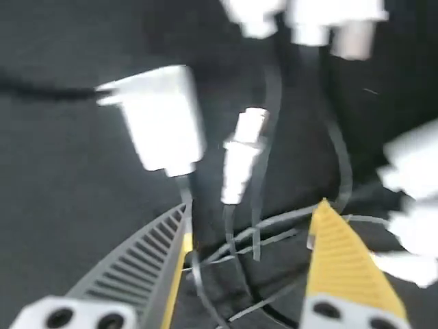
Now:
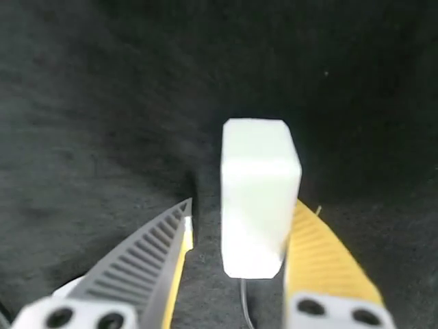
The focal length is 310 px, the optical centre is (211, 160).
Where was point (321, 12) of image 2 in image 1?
out of view
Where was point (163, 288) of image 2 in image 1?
on the gripper
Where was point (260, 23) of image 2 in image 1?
out of view
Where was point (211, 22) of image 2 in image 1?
out of view
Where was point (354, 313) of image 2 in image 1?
on the gripper
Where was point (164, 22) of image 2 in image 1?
out of view
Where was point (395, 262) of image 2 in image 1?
out of view
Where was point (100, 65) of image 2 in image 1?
out of view
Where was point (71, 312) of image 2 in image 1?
on the gripper
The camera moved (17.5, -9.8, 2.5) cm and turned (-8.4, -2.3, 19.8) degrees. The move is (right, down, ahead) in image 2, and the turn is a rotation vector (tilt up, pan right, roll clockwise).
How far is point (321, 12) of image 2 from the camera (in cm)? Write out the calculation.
In image 1: out of view, so can't triangulate
Depth: about 9.1 cm
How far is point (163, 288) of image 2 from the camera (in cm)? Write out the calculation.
In image 1: it moves with the camera, so can't triangulate
Depth: about 8.8 cm
